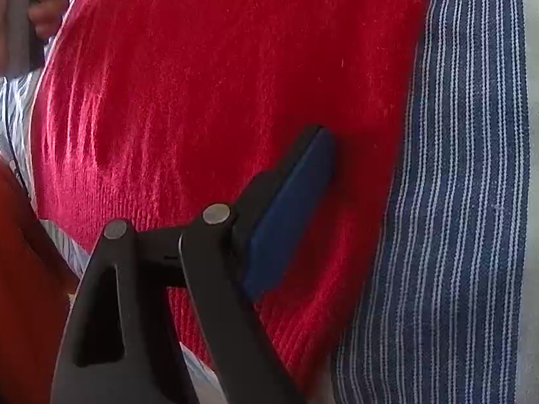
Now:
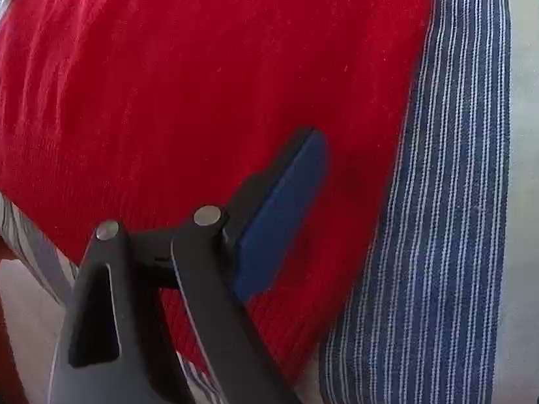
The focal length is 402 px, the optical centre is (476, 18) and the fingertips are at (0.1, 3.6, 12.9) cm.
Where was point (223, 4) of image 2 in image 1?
[225, 14]
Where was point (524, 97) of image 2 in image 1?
out of view
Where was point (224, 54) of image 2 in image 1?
[226, 64]
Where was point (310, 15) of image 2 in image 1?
[304, 10]
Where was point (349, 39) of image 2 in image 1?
[343, 30]
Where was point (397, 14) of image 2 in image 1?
out of view
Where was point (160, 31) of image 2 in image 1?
[171, 52]
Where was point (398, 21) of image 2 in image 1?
[392, 2]
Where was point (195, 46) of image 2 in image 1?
[201, 60]
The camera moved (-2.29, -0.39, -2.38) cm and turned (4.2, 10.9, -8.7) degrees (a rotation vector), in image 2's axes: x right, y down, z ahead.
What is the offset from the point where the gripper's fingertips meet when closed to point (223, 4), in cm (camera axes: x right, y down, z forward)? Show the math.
Match in image 1: (225, 14)
Lens distortion: large, but it mostly cancels out here
Without the rotation = (225, 14) rotated by (-4.2, -10.9, 8.7) degrees = (105, -5)
Parallax in x = 105 − 223 = -118 px
Pixels from centre = 105 − 476 = -371 px
Depth = (focal length × move right − pixels from centre × move ahead) ÷ parallax = (402 × (-2.29) − (-371) × (-2.38)) ÷ (-118) = (-920.58 − 882.98) ÷ (-118) = -1803.56 ÷ (-118) = 15.3 cm
Right of the camera ≈ -11.2 cm
Down from the camera ≈ -0.6 cm
From the fingertips = (right, down, depth) − fingertips = (-11.2, -0.6, 15.3) − (0.1, 3.6, 12.9) = (-11.3, -4.2, 2.4) cm
If I closed now, would that point be between the fingertips? no
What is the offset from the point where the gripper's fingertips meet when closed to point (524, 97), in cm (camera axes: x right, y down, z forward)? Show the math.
Match in image 1: out of view, so can't triangulate
Depth ≈ 14.1 cm
Right of the camera = (x − centre x) × depth ÷ focal length = (524 − 476) × 14.1 ÷ 402 = 1.7 cm
Down from the camera = (y − centre y) × depth ÷ focal length = (97 − 18) × 14.1 ÷ 402 = 2.8 cm
From the fingertips = (right, down, depth) − fingertips = (1.7, 2.8, 14.1) − (0.1, 3.6, 12.9) = (1.6, -0.8, 1.2) cm
If I closed now, would that point be between the fingertips? maybe
